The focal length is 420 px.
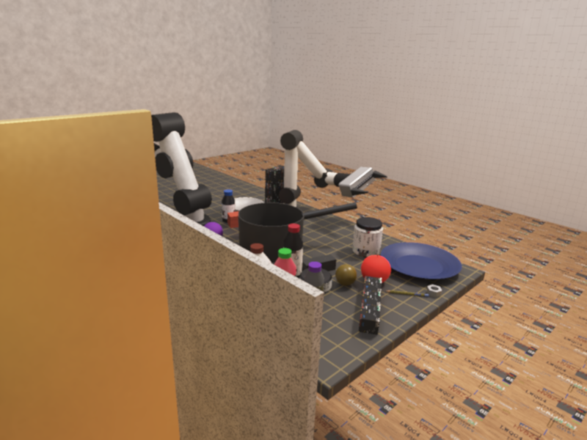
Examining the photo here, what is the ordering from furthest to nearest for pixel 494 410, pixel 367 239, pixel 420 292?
pixel 494 410, pixel 367 239, pixel 420 292

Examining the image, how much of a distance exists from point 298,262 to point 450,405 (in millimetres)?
983

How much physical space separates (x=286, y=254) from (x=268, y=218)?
1.398ft

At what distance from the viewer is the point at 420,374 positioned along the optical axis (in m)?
1.79

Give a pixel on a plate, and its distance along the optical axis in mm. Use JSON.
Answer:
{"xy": [421, 260], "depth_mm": 1274}

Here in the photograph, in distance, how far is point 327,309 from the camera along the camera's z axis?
3.368ft

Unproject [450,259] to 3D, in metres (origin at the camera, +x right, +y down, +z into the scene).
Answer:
(0.466, 0.118, 1.257)

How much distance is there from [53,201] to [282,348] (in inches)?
18.18

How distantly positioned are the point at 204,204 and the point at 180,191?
3.56 inches

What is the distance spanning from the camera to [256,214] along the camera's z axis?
1.37m

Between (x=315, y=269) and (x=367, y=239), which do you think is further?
(x=367, y=239)

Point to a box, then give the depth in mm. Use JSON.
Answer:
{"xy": [370, 306], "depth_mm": 980}

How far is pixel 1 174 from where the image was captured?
1.249 feet

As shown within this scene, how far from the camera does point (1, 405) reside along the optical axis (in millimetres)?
439

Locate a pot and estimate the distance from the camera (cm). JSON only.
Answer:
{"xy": [276, 218], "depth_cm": 139.1}

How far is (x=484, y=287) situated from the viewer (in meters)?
2.48

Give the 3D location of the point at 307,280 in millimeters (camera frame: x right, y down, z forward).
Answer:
(33, 141, 992)

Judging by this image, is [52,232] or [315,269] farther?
[315,269]

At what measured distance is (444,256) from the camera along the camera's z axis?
1282 mm

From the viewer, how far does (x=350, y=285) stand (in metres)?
1.13

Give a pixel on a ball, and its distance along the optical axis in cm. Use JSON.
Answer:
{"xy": [345, 274], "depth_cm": 109.9}
